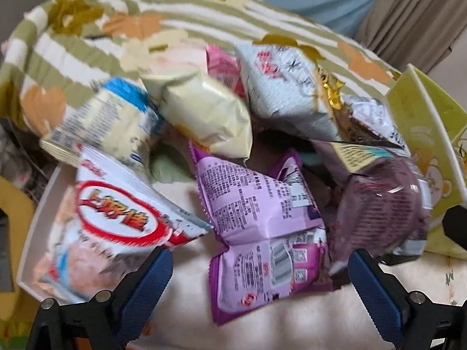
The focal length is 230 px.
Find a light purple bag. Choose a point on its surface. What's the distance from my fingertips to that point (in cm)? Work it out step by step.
Where the fingertips would meet: at (261, 248), depth ~ 13.1 cm
Light purple bag: at (266, 222), depth ~ 13.5 cm
Ahead = object depth - fingertip depth = 13.5 - 13.1 = 0.4 cm
Right of the fingertips ~ 0.3 cm
Down from the fingertips ~ -1.5 cm
Distance = sqrt(ahead**2 + right**2 + down**2) = sqrt(0.4**2 + 0.3**2 + (-1.5)**2) = 1.6 cm
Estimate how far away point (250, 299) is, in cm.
13.2
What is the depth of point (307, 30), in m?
0.81
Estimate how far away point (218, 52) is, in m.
0.22
